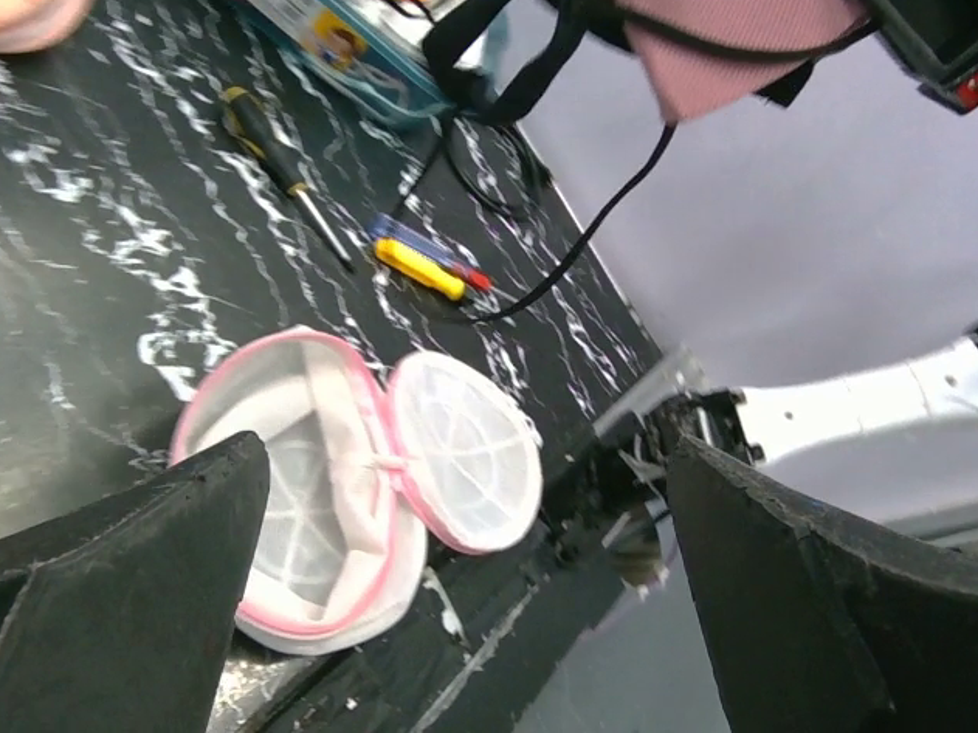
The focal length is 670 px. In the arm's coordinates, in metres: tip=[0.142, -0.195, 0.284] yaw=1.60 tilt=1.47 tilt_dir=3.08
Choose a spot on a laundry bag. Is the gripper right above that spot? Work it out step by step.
Laundry bag: at (343, 485)
Where the gripper would land: (100, 625)
Offset right in the picture ~ 0.104 m
Offset up in the picture ~ 0.089 m
Picture right, in the arm's axes = (cos(yaw), sin(yaw)) = (cos(1.60), sin(1.60)) = (-0.029, 1.000)
Picture up, in the arm's axes = (-sin(yaw), cos(yaw)) = (-1.000, -0.029)
Move = offset right * picture right + offset up * picture up = 0.104 * (-0.029, 1.000) + 0.089 * (-1.000, -0.029) = (-0.092, 0.101) m
New position = tip + move = (0.142, -0.195) + (-0.092, 0.101) = (0.050, -0.094) m
Length of the move = sqrt((-0.092)**2 + 0.101**2) = 0.137 m
Lined up (within 0.02 m)? 0.137 >= 0.02, so no
